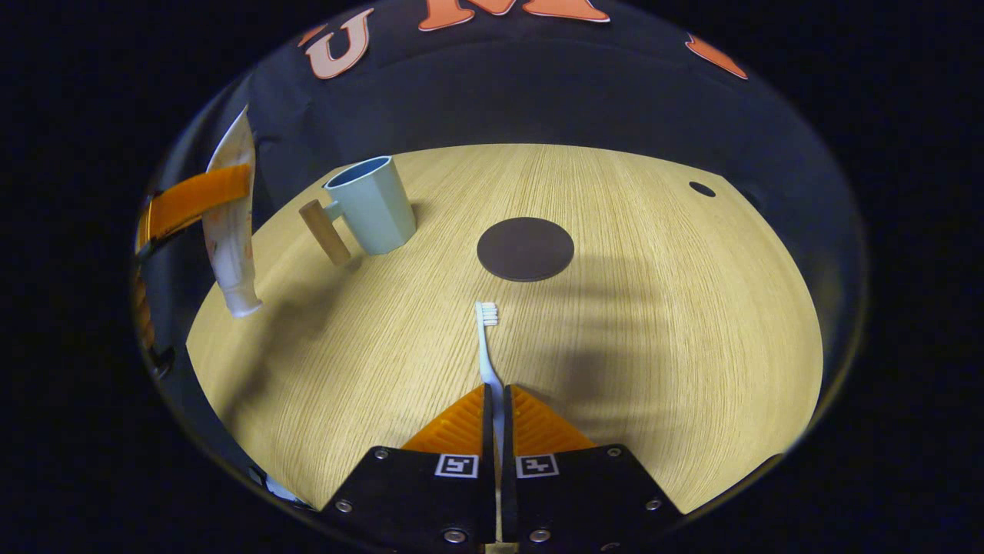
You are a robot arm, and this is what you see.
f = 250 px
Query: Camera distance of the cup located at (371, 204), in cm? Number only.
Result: 18.3
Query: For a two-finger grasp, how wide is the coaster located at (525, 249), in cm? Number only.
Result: 8.4
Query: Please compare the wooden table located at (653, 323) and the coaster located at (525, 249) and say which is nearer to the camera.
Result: wooden table
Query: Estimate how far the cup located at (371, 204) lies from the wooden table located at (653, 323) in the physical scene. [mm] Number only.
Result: 247
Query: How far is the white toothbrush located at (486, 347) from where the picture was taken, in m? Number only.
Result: 0.153
